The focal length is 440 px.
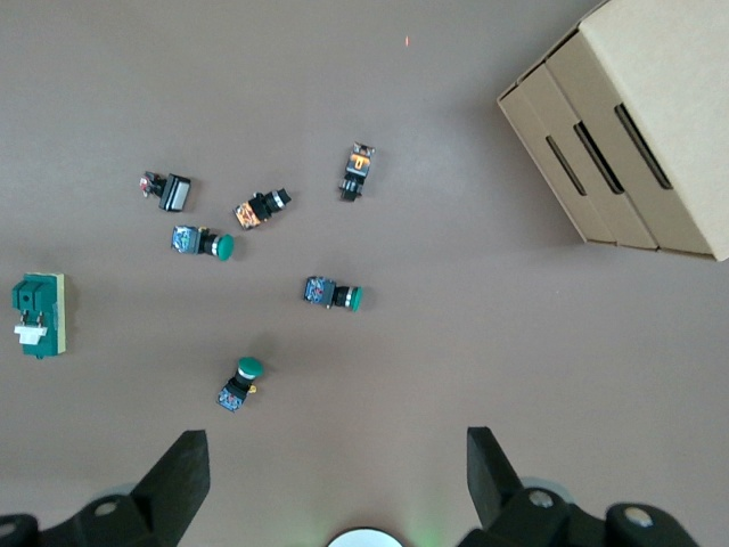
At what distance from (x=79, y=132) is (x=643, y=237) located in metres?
0.746

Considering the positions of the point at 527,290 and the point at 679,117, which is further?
the point at 527,290

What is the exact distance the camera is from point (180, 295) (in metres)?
0.656

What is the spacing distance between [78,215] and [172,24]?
304 millimetres

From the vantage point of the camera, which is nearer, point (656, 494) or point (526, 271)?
point (526, 271)

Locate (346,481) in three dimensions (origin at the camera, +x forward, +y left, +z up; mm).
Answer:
(697, 32, -327)

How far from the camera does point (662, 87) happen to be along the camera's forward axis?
1.209 ft

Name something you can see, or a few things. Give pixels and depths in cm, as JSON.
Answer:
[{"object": "load switch", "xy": [40, 316], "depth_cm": 62.4}]

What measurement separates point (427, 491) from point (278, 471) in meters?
0.239

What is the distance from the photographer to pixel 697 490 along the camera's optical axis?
0.692 meters

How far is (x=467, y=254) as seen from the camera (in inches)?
25.30

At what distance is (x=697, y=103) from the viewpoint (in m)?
0.370

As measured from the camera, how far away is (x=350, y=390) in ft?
2.214

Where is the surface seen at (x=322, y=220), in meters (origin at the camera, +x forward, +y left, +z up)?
(0.638, 0.064, 0.079)

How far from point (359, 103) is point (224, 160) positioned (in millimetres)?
207

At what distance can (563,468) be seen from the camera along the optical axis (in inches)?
27.17

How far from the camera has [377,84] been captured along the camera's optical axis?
610 millimetres

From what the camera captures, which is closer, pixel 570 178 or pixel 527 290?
pixel 570 178
